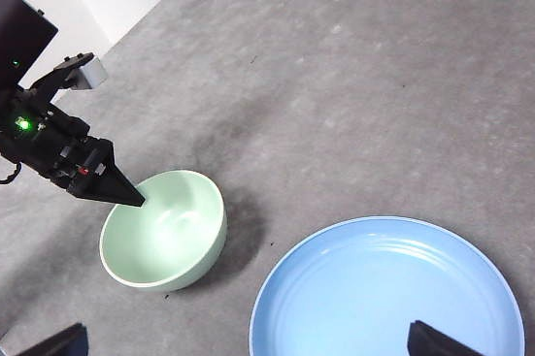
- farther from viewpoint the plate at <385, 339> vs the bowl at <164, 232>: bowl
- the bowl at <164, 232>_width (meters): 0.13
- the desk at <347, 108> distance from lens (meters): 0.51
